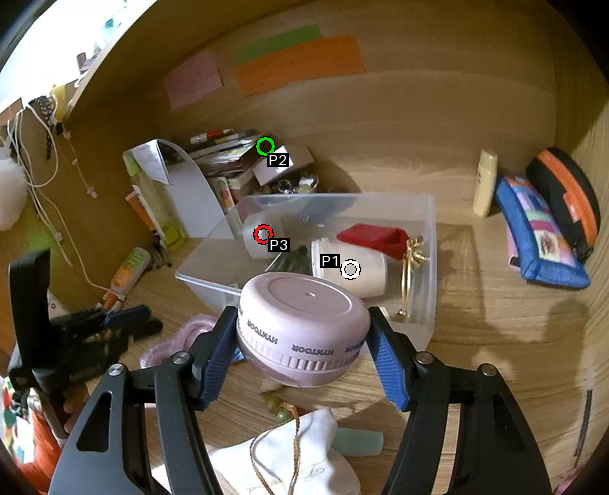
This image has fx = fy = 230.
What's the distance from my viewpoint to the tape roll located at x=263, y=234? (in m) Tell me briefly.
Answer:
The camera is 0.285 m from the tape roll located at x=263, y=234.
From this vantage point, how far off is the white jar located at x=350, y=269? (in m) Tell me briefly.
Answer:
That's 0.204 m.
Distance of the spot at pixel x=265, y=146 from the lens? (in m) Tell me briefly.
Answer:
Somewhere near 0.382 m.
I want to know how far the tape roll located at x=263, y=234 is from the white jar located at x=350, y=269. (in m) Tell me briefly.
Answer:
I get 0.126 m.
